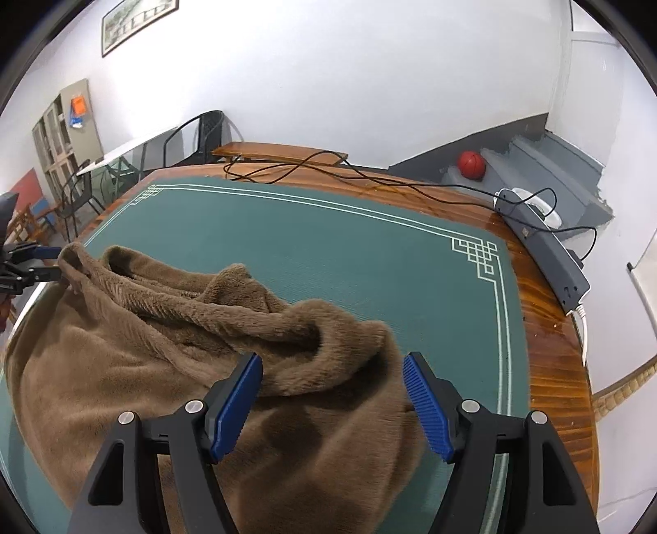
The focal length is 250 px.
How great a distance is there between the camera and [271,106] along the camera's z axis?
1.447 metres

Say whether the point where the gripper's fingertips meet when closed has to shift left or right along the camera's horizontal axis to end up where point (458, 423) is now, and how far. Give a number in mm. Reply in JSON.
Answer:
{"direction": "right", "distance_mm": 41}

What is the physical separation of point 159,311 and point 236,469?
0.135m

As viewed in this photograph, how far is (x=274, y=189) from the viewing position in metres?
0.414

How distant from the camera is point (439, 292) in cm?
27.4

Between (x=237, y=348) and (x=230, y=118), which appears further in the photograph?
(x=230, y=118)

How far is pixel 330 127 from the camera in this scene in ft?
5.006

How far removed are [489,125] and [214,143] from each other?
209.3 cm

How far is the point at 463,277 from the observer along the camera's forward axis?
291 mm

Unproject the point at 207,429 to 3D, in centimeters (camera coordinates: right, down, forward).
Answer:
(-4.0, 4.4, 6.4)

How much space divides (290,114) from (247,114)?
35.1 centimetres

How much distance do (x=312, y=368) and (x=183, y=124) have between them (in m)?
2.334

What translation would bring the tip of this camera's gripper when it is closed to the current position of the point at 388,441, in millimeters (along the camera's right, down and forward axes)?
(29, 47, -8)

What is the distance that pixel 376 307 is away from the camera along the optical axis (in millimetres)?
258

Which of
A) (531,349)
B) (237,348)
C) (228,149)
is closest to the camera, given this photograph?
(237,348)

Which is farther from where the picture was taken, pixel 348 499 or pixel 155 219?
pixel 155 219

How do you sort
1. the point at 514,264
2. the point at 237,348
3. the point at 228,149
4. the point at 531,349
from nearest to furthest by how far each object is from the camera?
the point at 237,348 < the point at 531,349 < the point at 514,264 < the point at 228,149

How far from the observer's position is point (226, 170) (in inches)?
19.13

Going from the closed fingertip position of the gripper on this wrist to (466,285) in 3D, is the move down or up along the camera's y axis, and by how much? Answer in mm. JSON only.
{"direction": "up", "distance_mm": 42}

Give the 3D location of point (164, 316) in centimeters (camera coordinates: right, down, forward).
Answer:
(-13.6, 2.1, 17.3)

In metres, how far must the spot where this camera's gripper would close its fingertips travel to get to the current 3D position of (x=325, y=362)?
0.009

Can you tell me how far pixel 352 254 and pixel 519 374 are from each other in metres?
0.241

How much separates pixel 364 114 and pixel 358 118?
0.057 m

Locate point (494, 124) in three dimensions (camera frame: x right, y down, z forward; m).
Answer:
(1.124, -1.156, 1.232)

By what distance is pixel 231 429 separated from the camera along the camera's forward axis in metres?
0.071

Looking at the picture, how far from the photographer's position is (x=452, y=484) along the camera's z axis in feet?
0.152
